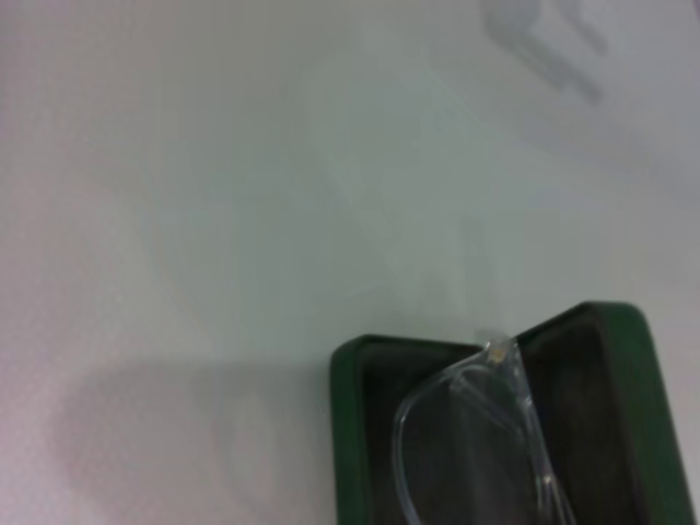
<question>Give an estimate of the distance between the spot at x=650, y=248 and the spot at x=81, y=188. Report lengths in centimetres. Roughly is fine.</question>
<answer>30 centimetres</answer>
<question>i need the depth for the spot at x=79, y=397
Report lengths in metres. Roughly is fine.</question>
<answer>0.17 metres</answer>
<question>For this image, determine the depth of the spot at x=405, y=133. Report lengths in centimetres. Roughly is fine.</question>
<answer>28 centimetres</answer>
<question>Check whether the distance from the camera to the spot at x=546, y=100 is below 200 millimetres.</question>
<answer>no</answer>
